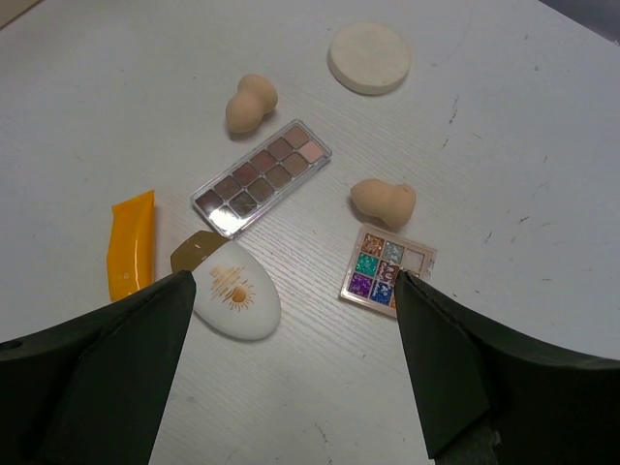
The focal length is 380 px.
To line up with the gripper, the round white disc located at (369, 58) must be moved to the left in this image.
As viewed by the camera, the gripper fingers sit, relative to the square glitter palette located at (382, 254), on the left.
